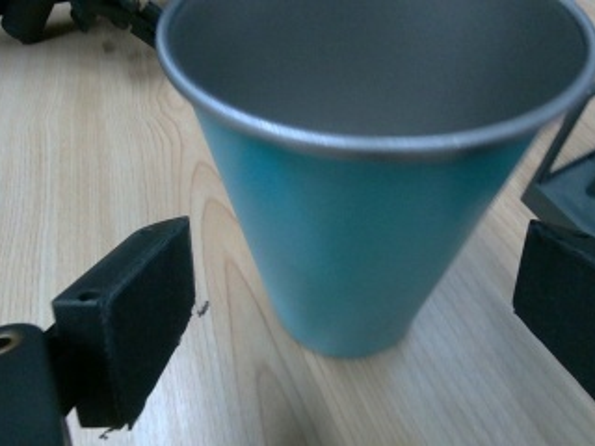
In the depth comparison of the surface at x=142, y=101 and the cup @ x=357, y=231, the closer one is the cup @ x=357, y=231.
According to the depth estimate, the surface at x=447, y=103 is 0.121 m from the camera.
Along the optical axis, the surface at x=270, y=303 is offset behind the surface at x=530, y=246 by 0.082 m.
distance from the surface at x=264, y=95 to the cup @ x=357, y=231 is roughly 0.062 m
